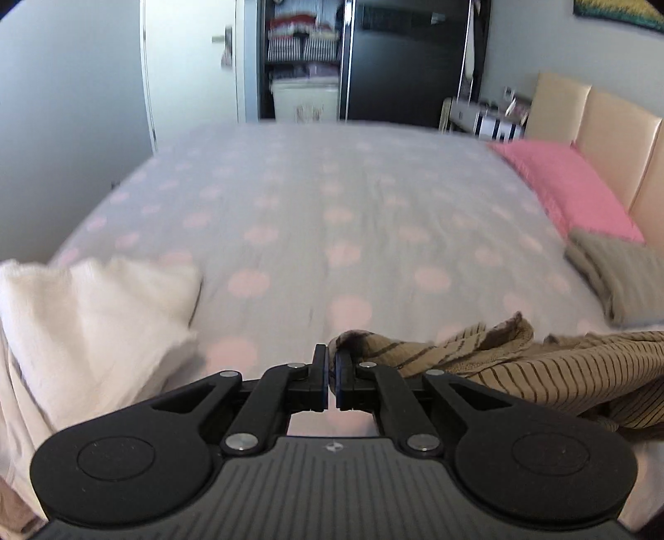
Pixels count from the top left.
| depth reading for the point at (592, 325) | 45.5 cm |
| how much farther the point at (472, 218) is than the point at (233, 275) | 19.8 cm |
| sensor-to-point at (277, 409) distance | 7.1 cm |
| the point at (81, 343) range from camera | 26.7 cm |
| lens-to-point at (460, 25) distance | 154.9 cm |
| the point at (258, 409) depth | 6.9 cm |
